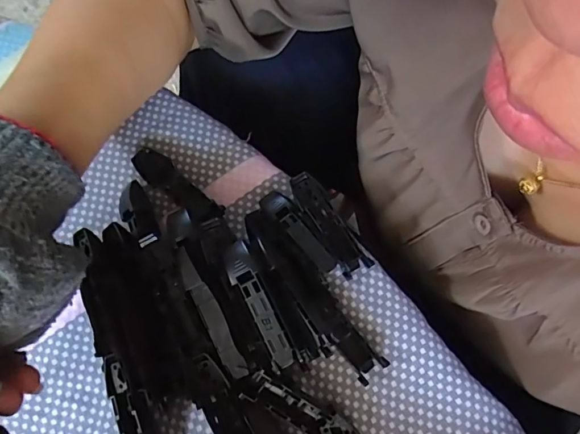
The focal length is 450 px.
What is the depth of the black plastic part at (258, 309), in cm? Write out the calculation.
Opposite edges: (230, 246), (285, 367)
Physical span ≈ 6.6 cm
Span in pixels = √((285 − 230)² + (367 − 246)²) = 133 px
Distance = focal length × physical span / span in pixels = 450 × 6.6 / 133 = 22.3 cm
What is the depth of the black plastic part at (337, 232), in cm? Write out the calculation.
Opposite edges: (294, 176), (357, 268)
Physical span ≈ 6.7 cm
Span in pixels = √((357 − 294)² + (268 − 176)²) = 112 px
Distance = focal length × physical span / span in pixels = 450 × 6.7 / 112 = 26.9 cm
